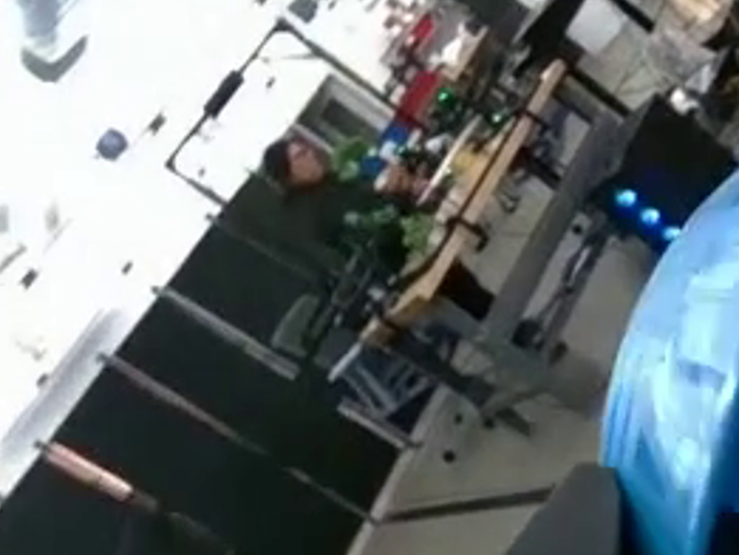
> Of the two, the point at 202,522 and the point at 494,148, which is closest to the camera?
Depth-wise, of the point at 202,522 and the point at 494,148, the nearer is the point at 494,148.
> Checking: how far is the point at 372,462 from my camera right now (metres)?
In this image, the depth of the point at 372,462 is roughly 4.74 m.
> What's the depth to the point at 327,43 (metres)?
From the lens, the point at 327,43 is about 4.62 m away.
